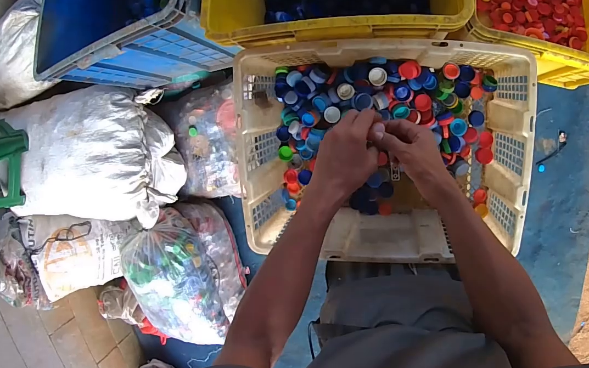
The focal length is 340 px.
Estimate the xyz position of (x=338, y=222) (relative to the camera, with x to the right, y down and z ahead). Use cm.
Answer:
(8.6, 7.6, 64.8)

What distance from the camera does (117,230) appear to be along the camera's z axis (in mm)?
1264

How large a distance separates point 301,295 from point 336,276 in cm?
20.4

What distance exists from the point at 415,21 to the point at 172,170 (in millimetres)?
915

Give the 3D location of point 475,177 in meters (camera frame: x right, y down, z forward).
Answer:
(0.372, -0.014, 0.625)

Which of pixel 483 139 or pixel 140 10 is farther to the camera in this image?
pixel 140 10

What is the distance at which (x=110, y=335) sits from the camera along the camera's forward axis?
60.60 inches

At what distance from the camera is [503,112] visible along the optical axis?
484mm

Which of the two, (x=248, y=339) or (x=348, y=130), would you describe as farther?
(x=348, y=130)

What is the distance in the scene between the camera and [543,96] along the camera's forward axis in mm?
1069

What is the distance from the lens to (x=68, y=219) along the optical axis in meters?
1.063

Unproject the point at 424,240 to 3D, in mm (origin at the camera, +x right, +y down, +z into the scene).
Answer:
(224, 99, 550)

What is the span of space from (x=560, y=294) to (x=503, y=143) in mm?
1164

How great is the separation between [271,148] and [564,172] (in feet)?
4.044

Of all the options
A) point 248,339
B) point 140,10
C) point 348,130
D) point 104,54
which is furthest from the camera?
point 140,10

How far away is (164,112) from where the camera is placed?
1155 millimetres

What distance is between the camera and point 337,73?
1.916 feet

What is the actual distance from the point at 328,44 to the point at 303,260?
1.008 ft

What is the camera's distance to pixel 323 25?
0.448 m

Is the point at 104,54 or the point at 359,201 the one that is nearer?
the point at 104,54

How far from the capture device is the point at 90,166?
78.6cm

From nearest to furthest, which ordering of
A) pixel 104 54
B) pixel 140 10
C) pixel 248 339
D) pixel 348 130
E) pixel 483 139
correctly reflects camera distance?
pixel 248 339 < pixel 348 130 < pixel 104 54 < pixel 483 139 < pixel 140 10

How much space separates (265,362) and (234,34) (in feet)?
1.485
